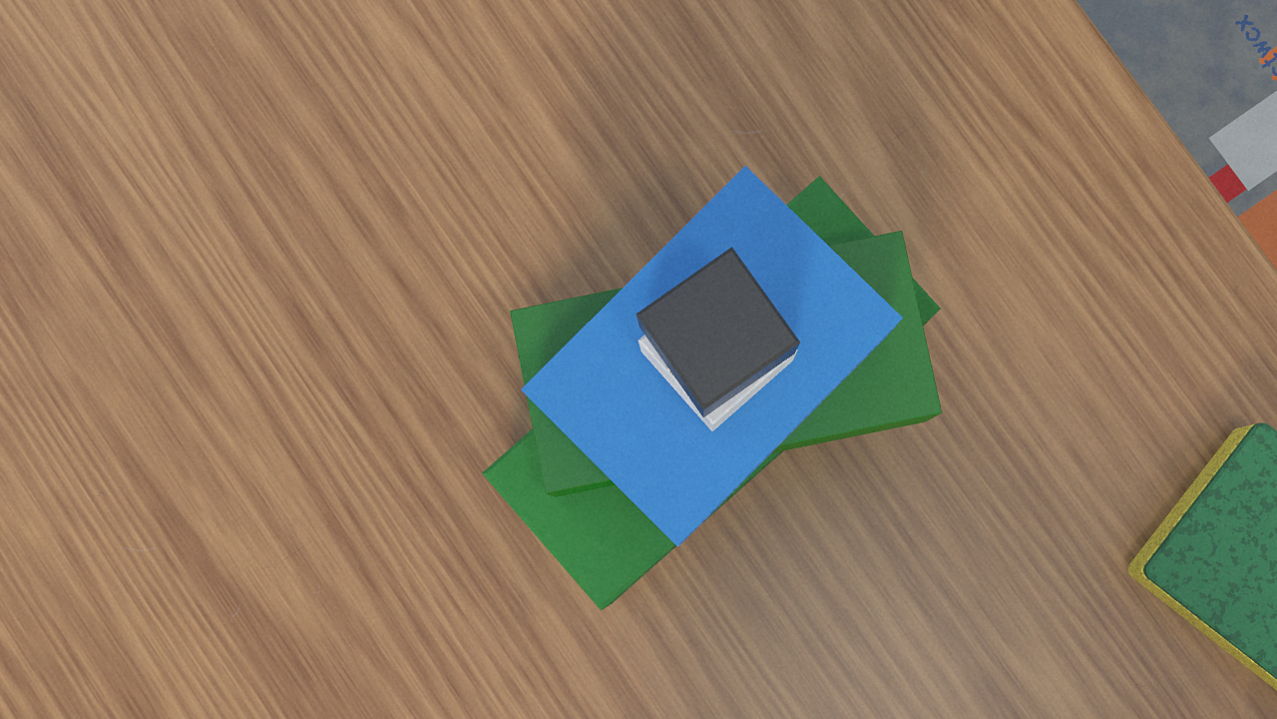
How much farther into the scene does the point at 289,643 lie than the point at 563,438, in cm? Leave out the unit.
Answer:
11.3
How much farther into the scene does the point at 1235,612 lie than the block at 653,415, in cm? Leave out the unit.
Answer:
12.2
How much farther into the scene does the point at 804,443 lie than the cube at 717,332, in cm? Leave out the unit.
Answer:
12.5
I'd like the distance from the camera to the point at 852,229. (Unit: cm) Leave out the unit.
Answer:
60.5
